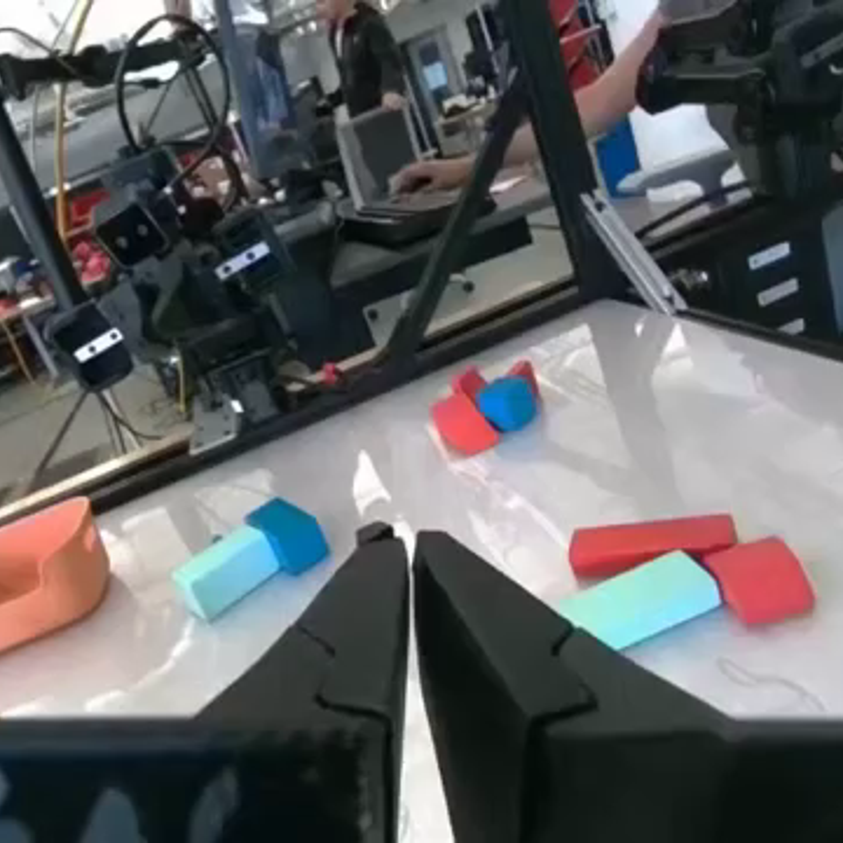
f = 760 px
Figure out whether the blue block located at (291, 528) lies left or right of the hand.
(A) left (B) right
A

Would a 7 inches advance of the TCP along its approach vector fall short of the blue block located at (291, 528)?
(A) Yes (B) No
A

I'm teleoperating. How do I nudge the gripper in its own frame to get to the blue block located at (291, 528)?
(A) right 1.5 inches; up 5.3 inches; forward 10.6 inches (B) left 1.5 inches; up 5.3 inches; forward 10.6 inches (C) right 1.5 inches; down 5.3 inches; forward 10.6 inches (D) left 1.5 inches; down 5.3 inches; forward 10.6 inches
D

